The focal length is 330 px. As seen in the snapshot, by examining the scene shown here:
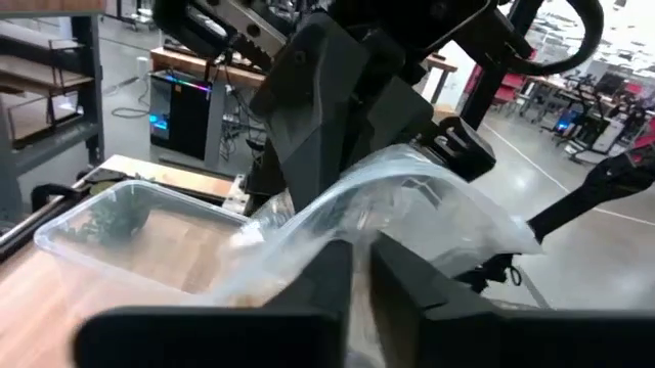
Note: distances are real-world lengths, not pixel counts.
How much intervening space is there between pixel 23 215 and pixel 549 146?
19.525 feet

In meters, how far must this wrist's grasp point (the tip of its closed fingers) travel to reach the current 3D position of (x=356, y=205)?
0.013

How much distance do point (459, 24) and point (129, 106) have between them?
3.431 m

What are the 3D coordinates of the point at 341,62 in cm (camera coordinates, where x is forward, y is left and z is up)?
(13.6, -0.5, 5.1)

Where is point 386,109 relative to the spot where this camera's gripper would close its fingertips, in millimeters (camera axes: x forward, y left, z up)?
(37, -15, 53)

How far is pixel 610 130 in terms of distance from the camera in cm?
452.8

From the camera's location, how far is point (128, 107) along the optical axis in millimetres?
2932

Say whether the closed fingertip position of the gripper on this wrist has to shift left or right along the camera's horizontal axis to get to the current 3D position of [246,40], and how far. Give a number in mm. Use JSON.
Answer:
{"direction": "left", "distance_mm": 50}

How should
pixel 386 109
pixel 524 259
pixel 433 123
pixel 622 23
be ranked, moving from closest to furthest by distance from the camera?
pixel 386 109 → pixel 433 123 → pixel 524 259 → pixel 622 23

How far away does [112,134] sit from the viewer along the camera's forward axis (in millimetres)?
2480

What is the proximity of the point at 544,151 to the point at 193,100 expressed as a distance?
476.4 cm

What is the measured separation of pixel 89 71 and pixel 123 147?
884 millimetres

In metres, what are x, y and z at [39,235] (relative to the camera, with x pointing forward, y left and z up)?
(0.412, 0.365, -0.062)

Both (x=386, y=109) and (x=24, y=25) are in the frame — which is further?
(x=24, y=25)

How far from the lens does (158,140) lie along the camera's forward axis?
254.8 cm

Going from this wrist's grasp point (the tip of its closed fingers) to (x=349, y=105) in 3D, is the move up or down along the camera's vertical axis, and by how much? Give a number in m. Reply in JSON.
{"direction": "up", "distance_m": 0.055}

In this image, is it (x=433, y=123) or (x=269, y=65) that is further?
(x=433, y=123)

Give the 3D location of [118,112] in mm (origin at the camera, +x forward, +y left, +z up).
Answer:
(2802, 1803, 630)

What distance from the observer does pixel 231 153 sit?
8.988 ft

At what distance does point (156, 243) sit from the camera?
2.128ft

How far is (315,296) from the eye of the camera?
0.062m

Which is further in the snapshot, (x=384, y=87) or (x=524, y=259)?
(x=524, y=259)

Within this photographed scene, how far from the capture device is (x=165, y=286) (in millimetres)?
401

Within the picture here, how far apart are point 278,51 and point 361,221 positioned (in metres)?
0.092

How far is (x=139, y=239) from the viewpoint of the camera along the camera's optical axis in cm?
63.9

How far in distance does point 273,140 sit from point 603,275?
10.412 feet

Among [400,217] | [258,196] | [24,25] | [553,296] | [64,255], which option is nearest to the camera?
[400,217]
